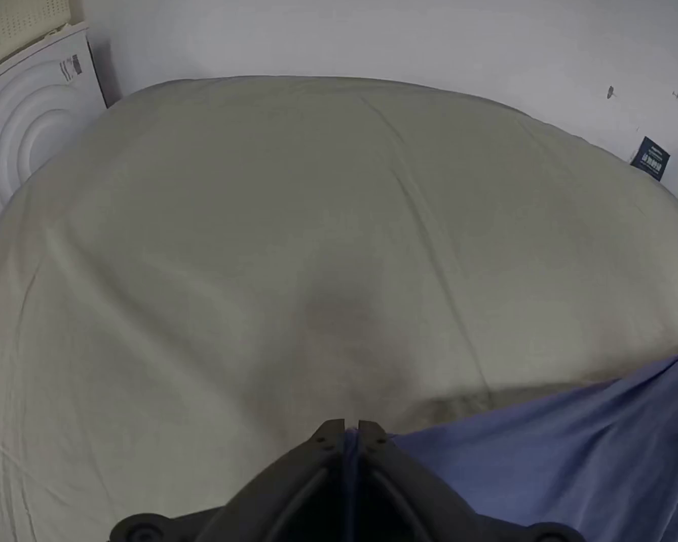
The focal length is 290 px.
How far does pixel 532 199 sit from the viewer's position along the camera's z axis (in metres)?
0.305

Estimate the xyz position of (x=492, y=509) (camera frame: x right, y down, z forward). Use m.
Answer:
(0.087, 0.134, 0.109)

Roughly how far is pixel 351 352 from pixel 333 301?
3.9cm

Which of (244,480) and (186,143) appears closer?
(244,480)

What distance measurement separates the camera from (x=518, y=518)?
0.103 meters

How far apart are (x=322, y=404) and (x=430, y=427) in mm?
64

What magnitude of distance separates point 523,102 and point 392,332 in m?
0.841

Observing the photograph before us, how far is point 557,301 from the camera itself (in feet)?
0.667

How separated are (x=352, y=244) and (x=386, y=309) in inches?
2.58

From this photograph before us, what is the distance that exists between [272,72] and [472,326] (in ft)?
2.801

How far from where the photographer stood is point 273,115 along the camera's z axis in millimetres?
424

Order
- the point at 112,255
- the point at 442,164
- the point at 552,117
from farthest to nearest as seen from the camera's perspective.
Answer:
the point at 552,117 → the point at 442,164 → the point at 112,255

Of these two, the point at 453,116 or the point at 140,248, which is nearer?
the point at 140,248

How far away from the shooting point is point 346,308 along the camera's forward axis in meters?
0.194

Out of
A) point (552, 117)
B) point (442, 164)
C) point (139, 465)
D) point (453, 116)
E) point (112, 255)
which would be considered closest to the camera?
point (139, 465)

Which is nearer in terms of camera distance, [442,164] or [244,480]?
[244,480]

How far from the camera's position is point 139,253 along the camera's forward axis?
0.226 metres

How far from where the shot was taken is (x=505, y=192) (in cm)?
30.6

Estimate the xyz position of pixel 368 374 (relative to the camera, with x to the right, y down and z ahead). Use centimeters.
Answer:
(1.7, 6.2, 16.5)

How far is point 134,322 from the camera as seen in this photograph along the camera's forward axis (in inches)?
7.18

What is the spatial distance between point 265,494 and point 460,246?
233 millimetres

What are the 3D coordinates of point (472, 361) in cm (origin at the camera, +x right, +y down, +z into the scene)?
(8.8, 5.8, 16.9)

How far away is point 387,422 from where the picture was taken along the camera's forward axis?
0.146 metres
